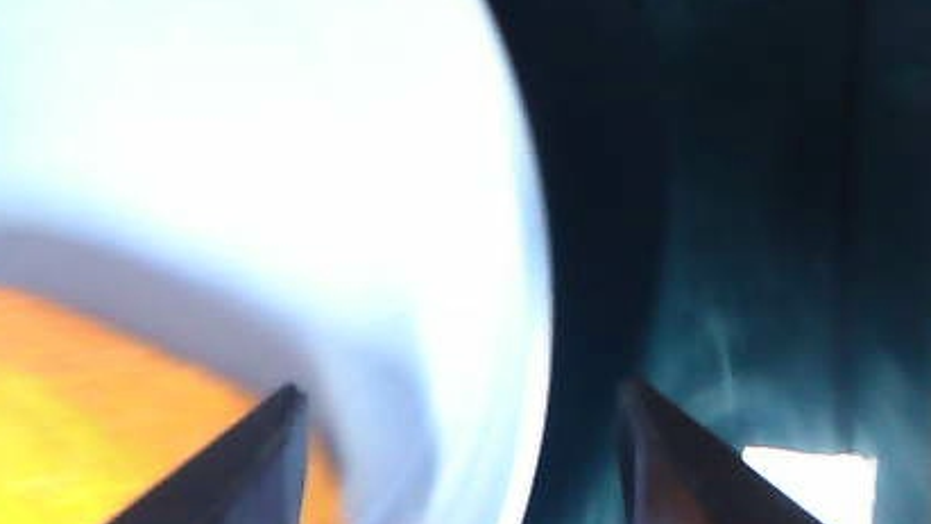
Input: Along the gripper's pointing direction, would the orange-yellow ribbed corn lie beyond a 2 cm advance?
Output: Yes.
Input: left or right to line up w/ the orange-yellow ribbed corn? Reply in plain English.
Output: Compared with the jaws, the orange-yellow ribbed corn is off to the left.
